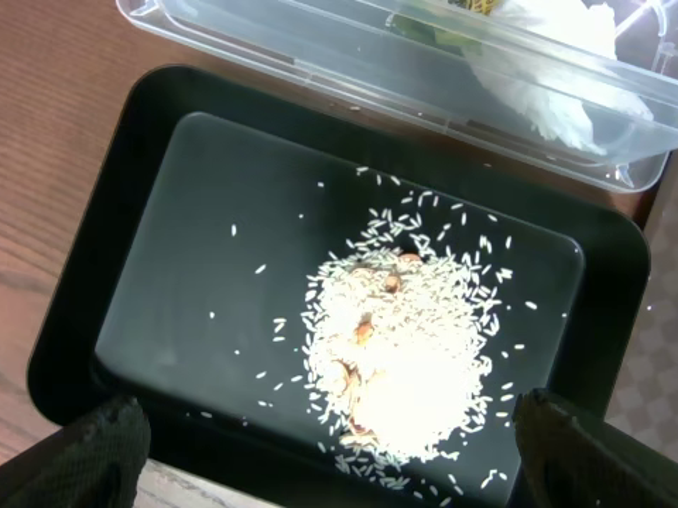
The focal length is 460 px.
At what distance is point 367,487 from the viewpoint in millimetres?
253

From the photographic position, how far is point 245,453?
247 mm

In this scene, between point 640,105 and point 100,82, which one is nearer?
point 640,105

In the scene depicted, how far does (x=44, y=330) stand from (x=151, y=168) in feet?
0.33

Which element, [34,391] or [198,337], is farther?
[198,337]

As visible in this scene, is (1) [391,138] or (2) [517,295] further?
(2) [517,295]

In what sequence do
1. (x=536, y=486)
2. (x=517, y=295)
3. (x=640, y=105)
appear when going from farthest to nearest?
(x=517, y=295) → (x=640, y=105) → (x=536, y=486)

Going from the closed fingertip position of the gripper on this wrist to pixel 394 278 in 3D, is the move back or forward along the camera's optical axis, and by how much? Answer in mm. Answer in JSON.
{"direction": "forward", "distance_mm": 161}

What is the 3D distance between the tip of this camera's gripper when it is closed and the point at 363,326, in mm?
157

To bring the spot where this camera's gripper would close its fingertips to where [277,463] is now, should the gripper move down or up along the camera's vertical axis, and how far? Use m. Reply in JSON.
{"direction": "down", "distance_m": 0.080}

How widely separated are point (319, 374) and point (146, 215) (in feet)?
0.44

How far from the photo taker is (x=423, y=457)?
0.834ft

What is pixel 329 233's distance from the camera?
0.854 feet

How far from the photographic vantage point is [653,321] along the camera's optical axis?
261 millimetres

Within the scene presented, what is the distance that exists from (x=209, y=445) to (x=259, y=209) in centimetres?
13.2

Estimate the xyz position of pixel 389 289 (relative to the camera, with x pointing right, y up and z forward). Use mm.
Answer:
(27, -20, 255)

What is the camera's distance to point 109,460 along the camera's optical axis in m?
0.08

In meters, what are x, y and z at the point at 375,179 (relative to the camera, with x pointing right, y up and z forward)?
(0.020, 0.042, 0.262)

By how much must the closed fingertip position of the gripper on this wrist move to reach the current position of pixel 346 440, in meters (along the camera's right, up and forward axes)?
(0.008, -0.069, 0.158)

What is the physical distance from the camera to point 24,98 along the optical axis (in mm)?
265

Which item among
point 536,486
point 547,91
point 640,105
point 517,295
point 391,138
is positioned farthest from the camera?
point 517,295

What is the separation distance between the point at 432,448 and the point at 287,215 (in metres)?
0.15

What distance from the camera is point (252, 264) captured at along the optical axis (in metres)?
0.26

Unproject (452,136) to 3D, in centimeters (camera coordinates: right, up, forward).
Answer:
(6.5, 6.7, 26.3)

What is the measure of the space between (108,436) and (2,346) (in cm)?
23.1

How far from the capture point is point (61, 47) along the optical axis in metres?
0.27

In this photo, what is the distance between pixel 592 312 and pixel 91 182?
0.954ft
